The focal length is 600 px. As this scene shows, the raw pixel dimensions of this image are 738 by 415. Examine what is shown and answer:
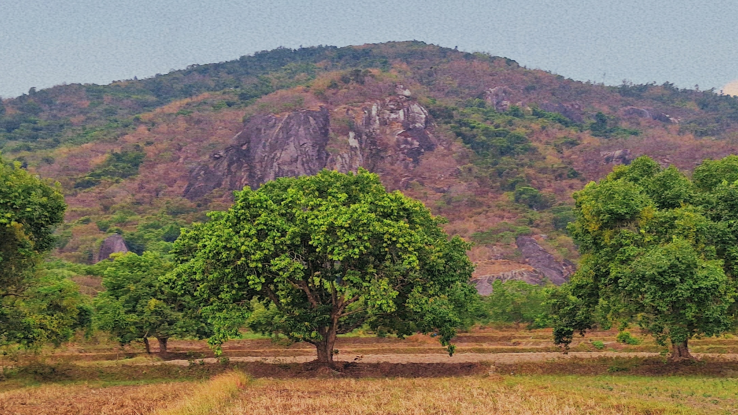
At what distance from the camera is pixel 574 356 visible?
156 ft

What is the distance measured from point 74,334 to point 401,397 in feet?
79.8

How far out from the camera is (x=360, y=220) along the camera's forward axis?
33.5 m

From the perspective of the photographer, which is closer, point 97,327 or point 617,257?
point 617,257

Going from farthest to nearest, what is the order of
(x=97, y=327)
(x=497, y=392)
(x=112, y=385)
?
(x=97, y=327)
(x=112, y=385)
(x=497, y=392)

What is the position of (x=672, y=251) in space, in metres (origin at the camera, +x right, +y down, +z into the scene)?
(17.56, 2.62, 33.60)

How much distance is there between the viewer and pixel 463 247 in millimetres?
39216

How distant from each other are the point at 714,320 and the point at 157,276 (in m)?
50.3

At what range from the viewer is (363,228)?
33.7 meters

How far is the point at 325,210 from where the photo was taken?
111 ft

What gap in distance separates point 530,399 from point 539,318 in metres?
36.5

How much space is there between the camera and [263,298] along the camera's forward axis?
1482 inches

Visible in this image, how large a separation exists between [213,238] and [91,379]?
11.6 meters

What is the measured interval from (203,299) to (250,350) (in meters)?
30.6

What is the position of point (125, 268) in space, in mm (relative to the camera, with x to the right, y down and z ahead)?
(-25393, 6629, 64355)

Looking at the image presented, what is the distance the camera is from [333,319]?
3697cm

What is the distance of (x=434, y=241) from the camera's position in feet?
123

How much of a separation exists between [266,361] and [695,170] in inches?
1309

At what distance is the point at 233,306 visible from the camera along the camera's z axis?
3583 cm

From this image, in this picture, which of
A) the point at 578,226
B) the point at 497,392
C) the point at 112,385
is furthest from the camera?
the point at 578,226

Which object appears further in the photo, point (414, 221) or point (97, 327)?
point (97, 327)

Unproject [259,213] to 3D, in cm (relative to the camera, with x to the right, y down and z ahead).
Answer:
(-632, 50, 3579)

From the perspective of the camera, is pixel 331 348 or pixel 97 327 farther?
pixel 97 327
